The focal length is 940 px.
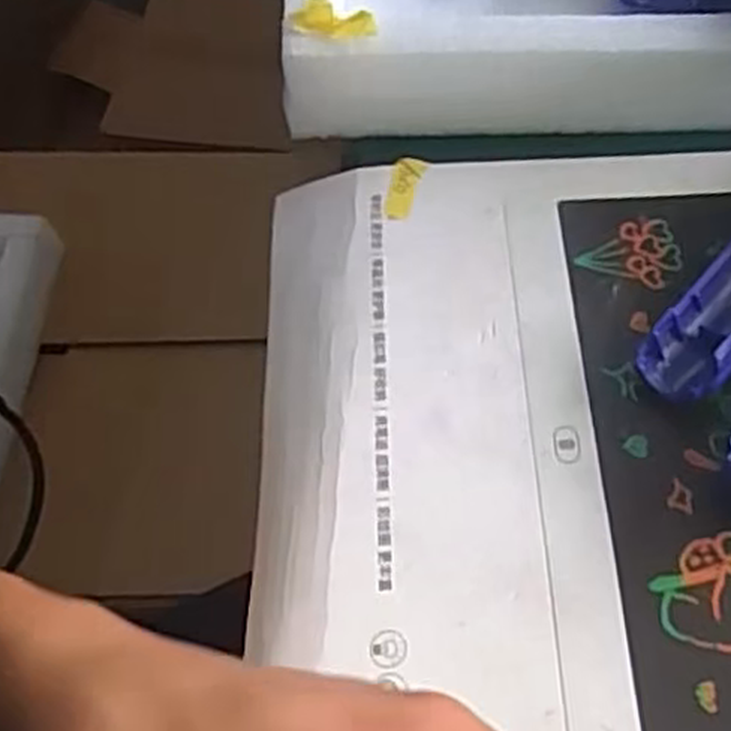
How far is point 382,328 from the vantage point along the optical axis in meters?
0.338

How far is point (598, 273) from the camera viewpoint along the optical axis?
1.129 ft

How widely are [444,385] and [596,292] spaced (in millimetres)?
70

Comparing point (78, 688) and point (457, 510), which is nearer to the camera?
point (78, 688)

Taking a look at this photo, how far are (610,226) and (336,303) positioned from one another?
0.111 metres

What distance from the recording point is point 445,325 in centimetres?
33.5

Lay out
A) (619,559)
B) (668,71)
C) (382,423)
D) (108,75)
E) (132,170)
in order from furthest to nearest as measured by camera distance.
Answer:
(108,75) → (132,170) → (668,71) → (382,423) → (619,559)

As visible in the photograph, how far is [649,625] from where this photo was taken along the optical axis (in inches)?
10.92

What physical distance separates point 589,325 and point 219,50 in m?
1.085

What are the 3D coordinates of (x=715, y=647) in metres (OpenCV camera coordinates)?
(0.105, 0.085, 0.270)

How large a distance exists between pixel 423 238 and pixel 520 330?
0.174ft

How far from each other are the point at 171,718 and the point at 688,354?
0.695ft

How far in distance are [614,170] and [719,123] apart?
0.051 meters

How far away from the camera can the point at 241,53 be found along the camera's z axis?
129.3 centimetres

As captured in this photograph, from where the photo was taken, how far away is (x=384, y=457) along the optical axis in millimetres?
313

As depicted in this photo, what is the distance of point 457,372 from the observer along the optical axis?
1.076ft

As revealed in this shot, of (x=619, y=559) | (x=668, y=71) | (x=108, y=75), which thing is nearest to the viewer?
(x=619, y=559)

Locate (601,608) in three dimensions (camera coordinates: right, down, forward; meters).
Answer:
(0.073, 0.074, 0.281)

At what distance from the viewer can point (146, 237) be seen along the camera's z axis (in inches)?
33.35

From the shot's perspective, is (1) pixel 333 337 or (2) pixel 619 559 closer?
(2) pixel 619 559

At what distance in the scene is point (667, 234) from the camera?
35.2 centimetres

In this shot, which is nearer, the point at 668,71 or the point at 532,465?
the point at 532,465

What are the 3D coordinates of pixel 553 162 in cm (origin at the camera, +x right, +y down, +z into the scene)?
(7.8, -8.4, 37.5)
